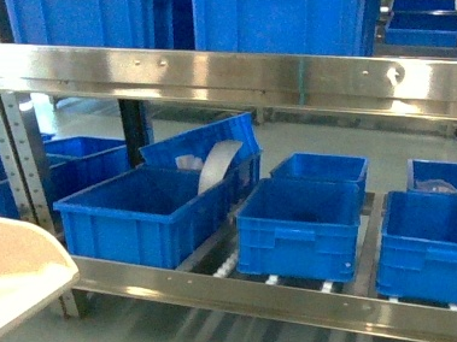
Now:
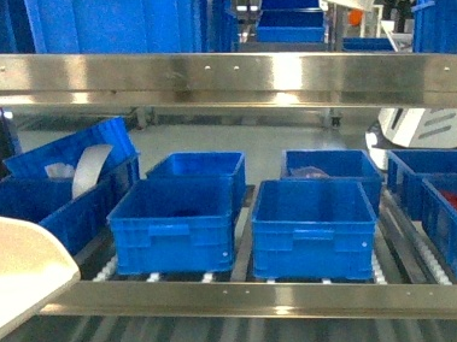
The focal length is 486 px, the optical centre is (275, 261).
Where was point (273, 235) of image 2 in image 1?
[403, 252]
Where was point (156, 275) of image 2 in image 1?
[274, 277]
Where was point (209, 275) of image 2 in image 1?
[328, 284]
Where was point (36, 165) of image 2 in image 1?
[168, 155]
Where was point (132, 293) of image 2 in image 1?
[251, 293]
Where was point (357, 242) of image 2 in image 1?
out of view
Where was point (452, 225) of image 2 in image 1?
out of view
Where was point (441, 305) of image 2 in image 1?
out of view
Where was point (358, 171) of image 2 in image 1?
out of view
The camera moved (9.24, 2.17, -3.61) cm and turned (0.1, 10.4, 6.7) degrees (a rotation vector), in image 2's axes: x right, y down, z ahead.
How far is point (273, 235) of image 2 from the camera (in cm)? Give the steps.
Match in image 1: (403, 252)
Lens distortion: small
Without the rotation = (403, 252) rotated by (-0.1, -10.4, -6.7) degrees = (310, 244)
Parallax in x = 310 - 273 = 37 px
Pixels from centre = 310 - 275 = 35 px
Depth = (focal length × move right - pixels from centre × move ahead) / parallax = (486 × 9.24 - 35 × (-3.61)) / 37 = (4490.64 - (-126.35)) / 37 = 4616.99 / 37 = 124.8 cm
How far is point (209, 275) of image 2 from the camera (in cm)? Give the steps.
Match in image 1: (328, 284)
Lens distortion: small
Without the rotation = (328, 284) rotated by (-0.1, -10.4, -6.7) degrees = (242, 284)
Parallax in x = 242 - 209 = 33 px
Pixels from centre = 242 - 275 = -33 px
Depth = (focal length × move right - pixels from centre × move ahead) / parallax = (486 × 9.24 - (-33) × (-3.61)) / 33 = (4490.64 - 119.13) / 33 = 4371.51 / 33 = 132.5 cm
